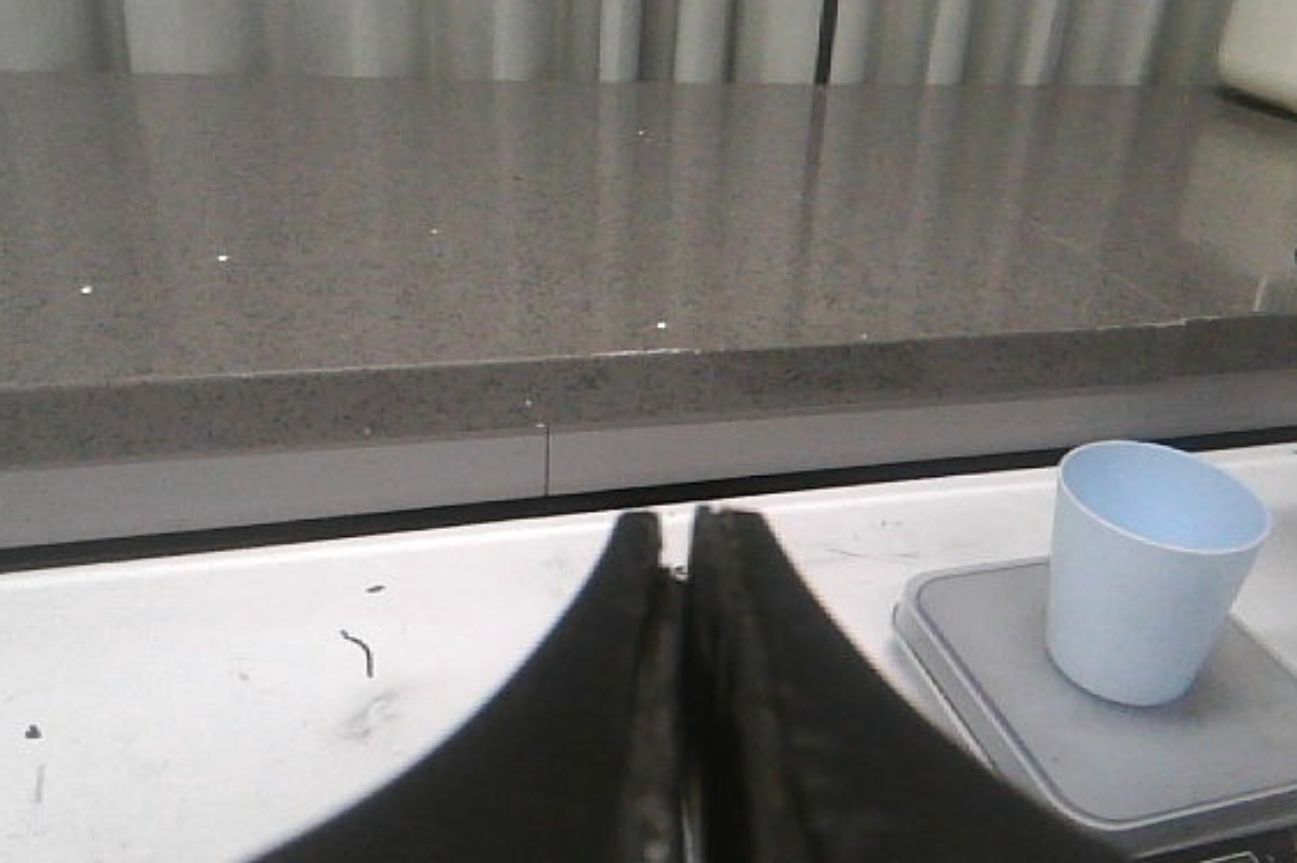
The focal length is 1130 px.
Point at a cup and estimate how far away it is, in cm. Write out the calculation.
Pixel: (1148, 610)
Endpoints: (1076, 681), (1186, 453)
Size in the image = sqrt((1186 - 1076)**2 + (681 - 453)**2) = 253 px
Actual size ~ 10.2 cm
Distance from the camera = focal length * actual size / size in the image = 1130 * 10.2 / 253 = 45.6 cm
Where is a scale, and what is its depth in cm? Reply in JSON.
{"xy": [1240, 788], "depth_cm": 41.5}
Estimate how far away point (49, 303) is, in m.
0.59
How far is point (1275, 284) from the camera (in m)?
0.73
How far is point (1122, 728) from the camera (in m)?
0.44
